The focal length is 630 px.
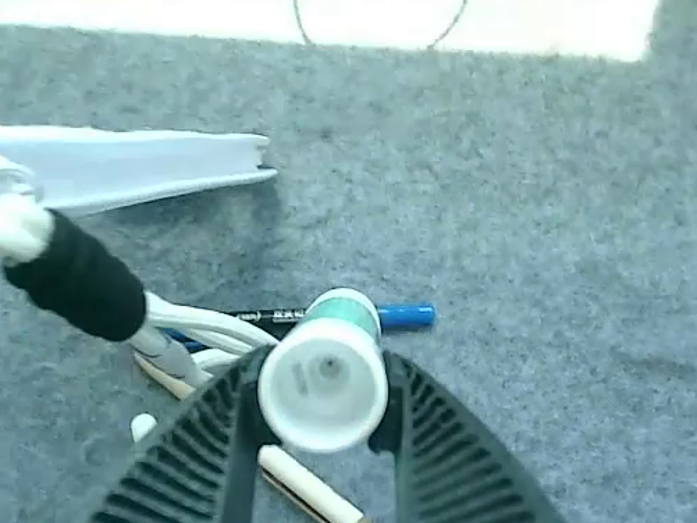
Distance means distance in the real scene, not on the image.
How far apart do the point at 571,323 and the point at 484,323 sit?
1.46 inches

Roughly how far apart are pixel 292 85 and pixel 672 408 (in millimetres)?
239

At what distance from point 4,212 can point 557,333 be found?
0.734 feet

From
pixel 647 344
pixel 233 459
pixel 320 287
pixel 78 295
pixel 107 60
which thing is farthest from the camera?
pixel 107 60

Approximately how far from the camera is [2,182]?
132mm

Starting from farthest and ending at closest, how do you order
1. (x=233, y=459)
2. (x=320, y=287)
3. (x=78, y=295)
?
1. (x=320, y=287)
2. (x=78, y=295)
3. (x=233, y=459)

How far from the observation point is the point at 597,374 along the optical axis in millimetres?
266

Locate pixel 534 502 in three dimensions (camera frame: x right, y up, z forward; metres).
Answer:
(0.025, -0.033, 0.086)

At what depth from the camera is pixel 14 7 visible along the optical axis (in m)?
0.384

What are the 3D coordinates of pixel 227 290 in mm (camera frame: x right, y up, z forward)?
(-59, -14, 305)

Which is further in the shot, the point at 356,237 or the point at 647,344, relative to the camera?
the point at 356,237

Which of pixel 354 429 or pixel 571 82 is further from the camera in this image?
pixel 571 82

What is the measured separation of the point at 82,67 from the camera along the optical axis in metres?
0.362

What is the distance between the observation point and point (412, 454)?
0.099 meters

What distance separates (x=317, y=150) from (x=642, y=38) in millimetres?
173

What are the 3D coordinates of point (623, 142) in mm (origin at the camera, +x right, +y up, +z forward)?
(131, 57, 297)

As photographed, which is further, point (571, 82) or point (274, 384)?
point (571, 82)

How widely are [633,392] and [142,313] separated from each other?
206 mm

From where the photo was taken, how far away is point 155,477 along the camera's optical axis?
0.299 ft

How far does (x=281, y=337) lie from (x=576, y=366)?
130 mm

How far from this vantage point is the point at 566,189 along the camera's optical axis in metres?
0.295

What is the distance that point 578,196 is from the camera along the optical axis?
0.961 feet

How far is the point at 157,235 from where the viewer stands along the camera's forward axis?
0.321 metres
